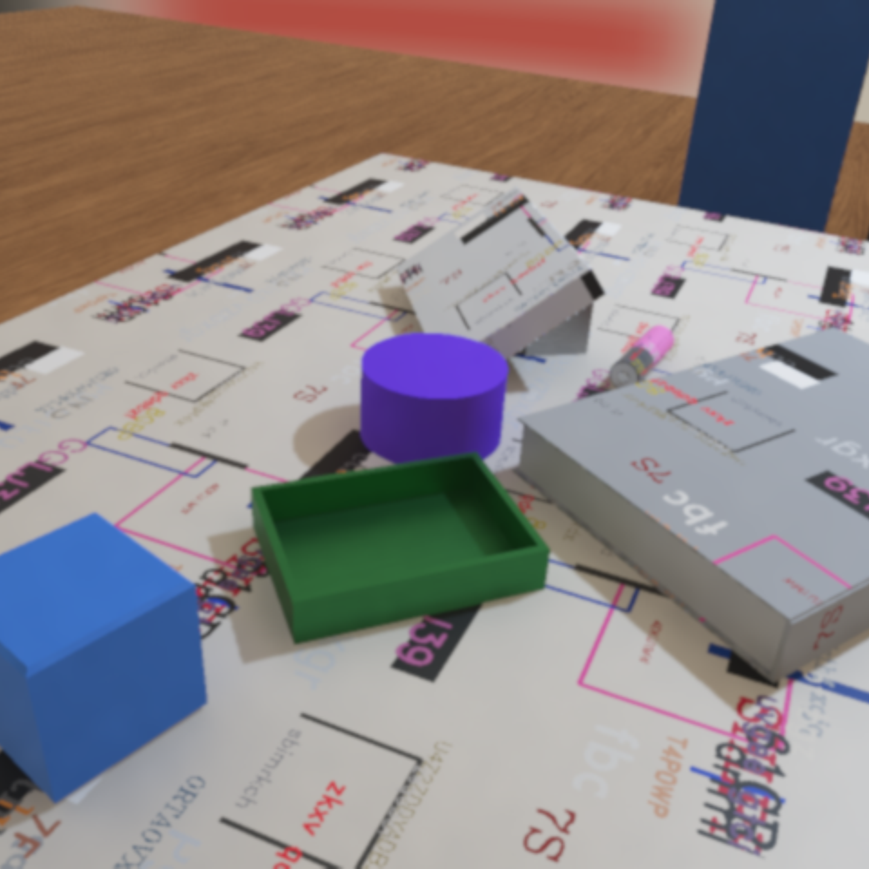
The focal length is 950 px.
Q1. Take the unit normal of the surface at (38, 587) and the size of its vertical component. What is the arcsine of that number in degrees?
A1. approximately 90°

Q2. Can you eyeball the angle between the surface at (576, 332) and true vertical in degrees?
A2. approximately 0°

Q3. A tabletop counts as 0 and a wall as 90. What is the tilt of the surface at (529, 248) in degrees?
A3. approximately 35°

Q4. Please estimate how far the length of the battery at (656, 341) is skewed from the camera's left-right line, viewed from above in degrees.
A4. approximately 59°

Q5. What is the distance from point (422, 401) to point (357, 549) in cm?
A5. approximately 6 cm

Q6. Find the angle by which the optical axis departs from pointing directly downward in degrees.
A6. approximately 59°

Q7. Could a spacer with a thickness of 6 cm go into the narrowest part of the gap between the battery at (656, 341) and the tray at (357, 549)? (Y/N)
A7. Y

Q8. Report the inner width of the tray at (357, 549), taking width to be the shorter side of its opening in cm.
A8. approximately 6 cm

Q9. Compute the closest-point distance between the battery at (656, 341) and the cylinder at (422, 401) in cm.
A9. approximately 7 cm

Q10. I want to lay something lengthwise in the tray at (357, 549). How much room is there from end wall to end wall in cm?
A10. approximately 8 cm

